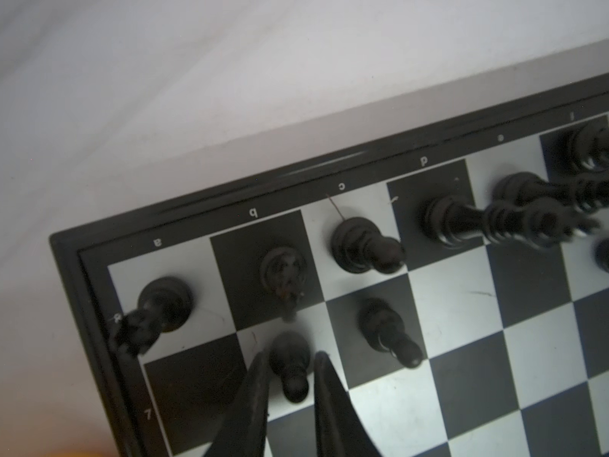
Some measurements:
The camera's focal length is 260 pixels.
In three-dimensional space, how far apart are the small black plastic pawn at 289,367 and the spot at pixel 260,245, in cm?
That's roughly 4.1cm.

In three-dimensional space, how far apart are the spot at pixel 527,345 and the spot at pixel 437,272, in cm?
That's roughly 5.4cm.

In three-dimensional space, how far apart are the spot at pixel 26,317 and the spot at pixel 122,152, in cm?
That's roughly 7.6cm.

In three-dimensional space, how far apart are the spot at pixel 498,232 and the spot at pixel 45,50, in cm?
That's roughly 18.0cm.

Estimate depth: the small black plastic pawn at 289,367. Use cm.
Its depth is about 8.6cm.

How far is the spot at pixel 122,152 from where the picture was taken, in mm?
The depth is 105mm.

